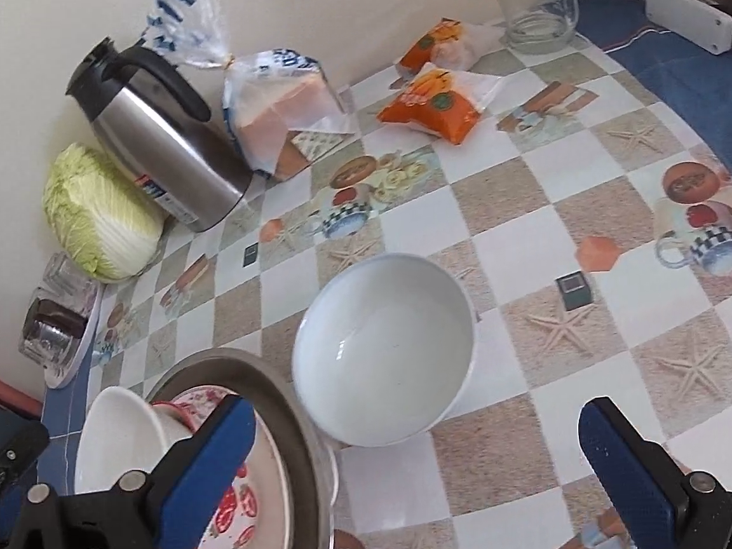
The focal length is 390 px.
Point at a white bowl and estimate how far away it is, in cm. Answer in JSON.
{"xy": [383, 347], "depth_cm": 25.3}
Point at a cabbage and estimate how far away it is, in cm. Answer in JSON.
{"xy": [108, 227], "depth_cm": 39.1}
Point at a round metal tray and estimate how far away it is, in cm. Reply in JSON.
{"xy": [239, 379], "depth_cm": 25.1}
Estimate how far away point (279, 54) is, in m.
0.356
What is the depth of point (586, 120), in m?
0.300
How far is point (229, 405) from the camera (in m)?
0.096
